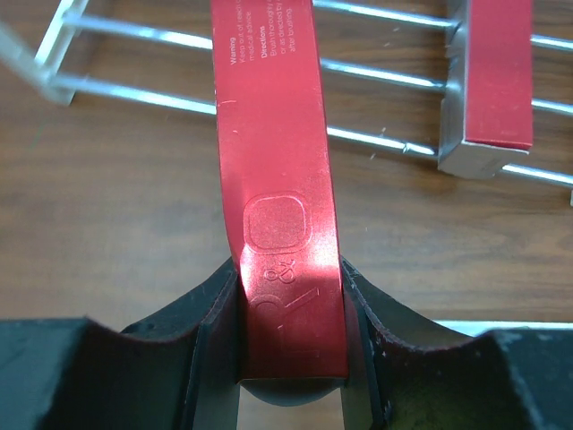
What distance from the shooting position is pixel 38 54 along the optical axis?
0.28 m

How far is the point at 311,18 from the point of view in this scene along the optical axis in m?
0.13

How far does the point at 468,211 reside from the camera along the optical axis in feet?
0.91

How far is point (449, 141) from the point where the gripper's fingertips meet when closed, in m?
0.15

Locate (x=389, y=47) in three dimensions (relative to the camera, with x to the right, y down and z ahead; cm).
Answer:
(8.6, -15.4, 31.2)

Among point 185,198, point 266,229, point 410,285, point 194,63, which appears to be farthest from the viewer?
point 194,63

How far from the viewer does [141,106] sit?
1.013 ft

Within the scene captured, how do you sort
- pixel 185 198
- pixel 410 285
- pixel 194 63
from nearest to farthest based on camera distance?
pixel 410 285, pixel 185 198, pixel 194 63

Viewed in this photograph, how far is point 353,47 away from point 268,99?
0.748ft

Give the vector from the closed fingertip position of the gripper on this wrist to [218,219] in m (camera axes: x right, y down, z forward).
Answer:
(-0.059, -0.018, 0.134)

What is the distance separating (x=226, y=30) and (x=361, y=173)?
0.586 feet

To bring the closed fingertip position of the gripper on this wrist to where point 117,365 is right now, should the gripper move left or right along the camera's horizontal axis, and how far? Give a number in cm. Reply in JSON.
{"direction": "left", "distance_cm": 2.1}

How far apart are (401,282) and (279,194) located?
0.18m

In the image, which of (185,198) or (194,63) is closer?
(185,198)

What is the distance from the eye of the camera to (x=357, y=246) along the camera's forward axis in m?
0.28

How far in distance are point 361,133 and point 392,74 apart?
0.172 feet

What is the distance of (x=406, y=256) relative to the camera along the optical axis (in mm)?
272

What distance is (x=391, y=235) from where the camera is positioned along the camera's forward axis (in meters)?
0.28

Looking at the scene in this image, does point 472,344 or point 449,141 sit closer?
point 472,344

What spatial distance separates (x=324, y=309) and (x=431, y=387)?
62 millimetres

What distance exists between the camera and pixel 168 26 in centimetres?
32.6

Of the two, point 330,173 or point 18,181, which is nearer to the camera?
point 330,173

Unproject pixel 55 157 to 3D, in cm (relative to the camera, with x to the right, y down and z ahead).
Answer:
(-20.6, -5.5, 30.1)

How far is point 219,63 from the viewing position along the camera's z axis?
0.427ft

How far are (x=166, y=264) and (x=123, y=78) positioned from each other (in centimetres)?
17.6

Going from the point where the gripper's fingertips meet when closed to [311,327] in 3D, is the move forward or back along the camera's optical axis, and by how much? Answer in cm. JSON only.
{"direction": "back", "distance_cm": 4.3}

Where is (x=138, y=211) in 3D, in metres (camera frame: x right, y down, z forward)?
(-0.127, -0.007, 0.287)
